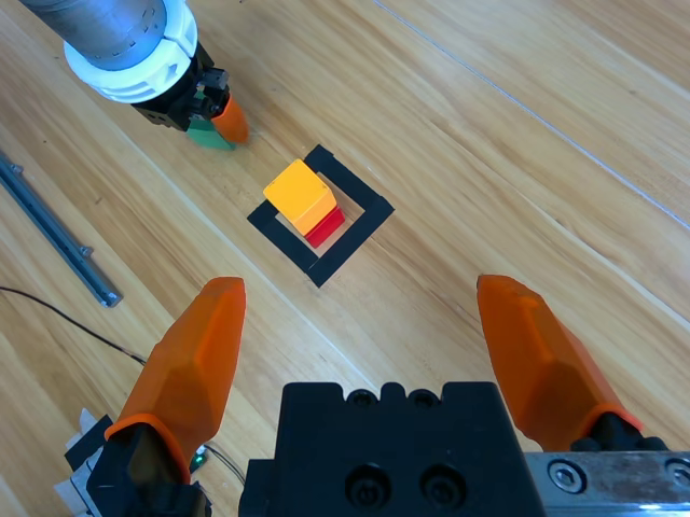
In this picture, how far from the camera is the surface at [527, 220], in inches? I'd estimate 14.9 inches.
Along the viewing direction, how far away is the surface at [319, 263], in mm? That's 397 millimetres.
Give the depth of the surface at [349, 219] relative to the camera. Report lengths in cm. It's about 40.1 centimetres away.
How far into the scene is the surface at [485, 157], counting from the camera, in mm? 393 millimetres, roughly.
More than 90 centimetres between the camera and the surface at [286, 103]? No.
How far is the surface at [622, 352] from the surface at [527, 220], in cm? ~13.5 centimetres
